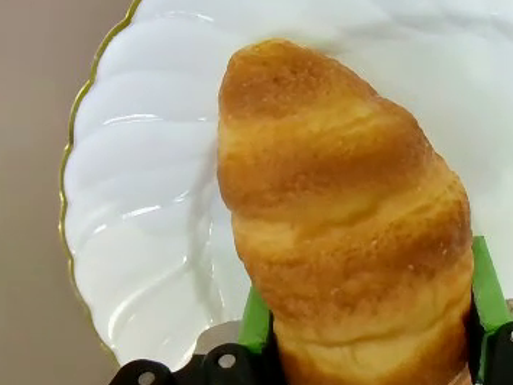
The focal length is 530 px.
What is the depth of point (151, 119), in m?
0.13
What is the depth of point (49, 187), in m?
0.16
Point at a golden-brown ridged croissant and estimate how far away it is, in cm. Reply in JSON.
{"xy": [341, 197], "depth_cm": 10.9}
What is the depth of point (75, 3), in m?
0.14
